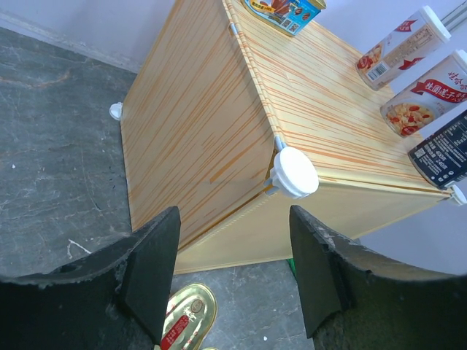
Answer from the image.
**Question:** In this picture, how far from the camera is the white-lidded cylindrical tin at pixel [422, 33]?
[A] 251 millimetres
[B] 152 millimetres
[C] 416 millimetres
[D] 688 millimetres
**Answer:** C

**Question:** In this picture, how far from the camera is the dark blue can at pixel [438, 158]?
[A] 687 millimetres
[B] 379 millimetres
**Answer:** B

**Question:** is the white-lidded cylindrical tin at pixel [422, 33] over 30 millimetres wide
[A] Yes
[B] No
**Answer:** A

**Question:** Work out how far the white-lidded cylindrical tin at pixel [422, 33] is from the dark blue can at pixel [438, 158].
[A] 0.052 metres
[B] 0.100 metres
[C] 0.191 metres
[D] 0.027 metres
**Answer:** C

